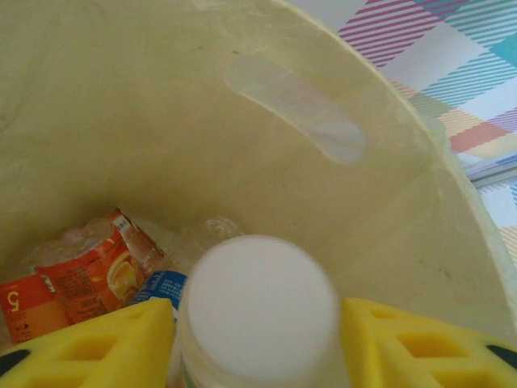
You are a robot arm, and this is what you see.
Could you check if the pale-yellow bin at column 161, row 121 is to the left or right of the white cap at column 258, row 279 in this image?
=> left
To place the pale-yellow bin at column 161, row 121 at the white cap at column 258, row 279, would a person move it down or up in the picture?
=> down
